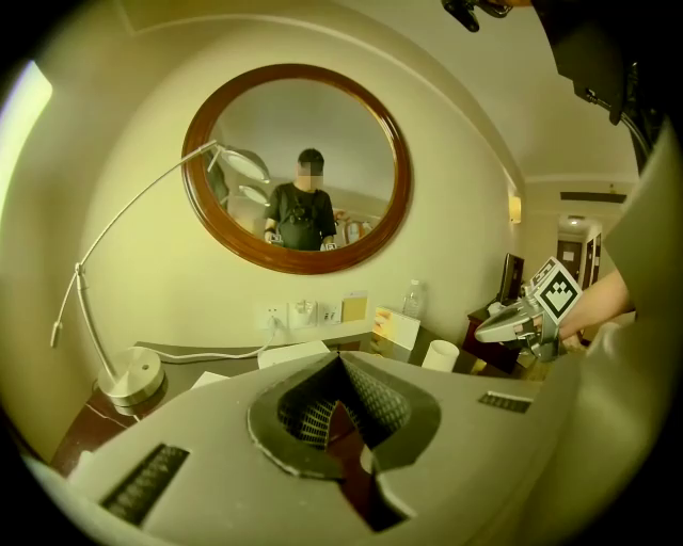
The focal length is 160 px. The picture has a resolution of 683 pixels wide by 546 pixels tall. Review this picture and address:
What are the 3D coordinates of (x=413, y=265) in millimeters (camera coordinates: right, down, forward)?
(349, -23, 678)

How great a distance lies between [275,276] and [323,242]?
17.9 cm

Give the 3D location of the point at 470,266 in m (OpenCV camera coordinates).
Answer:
(0.920, -0.028, 0.916)

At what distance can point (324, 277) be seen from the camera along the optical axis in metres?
0.527

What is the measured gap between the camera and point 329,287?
53.8 centimetres

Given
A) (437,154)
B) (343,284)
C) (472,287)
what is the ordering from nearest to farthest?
(343,284) → (437,154) → (472,287)

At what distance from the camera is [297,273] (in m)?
0.465

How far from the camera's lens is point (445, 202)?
2.377 feet

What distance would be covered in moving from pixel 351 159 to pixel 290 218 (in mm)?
301

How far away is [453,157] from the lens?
72.4 centimetres

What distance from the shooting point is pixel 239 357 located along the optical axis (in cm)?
38.7

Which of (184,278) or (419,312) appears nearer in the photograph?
(184,278)

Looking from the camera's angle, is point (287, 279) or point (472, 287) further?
point (472, 287)

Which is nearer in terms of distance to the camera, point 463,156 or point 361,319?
point 361,319

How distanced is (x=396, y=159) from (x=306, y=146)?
36.2 centimetres

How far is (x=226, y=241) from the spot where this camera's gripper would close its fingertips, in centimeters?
41.8

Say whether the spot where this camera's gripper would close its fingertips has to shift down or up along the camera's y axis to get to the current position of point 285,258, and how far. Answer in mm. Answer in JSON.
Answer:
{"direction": "up", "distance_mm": 86}

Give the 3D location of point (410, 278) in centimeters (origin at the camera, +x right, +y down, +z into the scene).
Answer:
(33.5, 3.9, 68.2)

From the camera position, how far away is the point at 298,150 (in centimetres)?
42.6

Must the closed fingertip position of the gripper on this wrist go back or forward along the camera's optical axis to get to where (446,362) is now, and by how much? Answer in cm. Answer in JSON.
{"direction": "forward", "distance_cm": 22.1}

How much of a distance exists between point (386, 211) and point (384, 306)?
14.88 inches

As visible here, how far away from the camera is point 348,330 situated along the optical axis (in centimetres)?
58.8

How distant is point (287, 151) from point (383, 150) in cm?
37.3

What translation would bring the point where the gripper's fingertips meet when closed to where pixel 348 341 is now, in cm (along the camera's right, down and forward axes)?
(3.9, 20.2, 43.5)

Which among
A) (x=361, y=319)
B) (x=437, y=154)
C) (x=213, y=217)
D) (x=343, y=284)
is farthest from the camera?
(x=437, y=154)

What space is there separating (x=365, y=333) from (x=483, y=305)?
1350 millimetres

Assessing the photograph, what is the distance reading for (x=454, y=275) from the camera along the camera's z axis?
0.835 meters
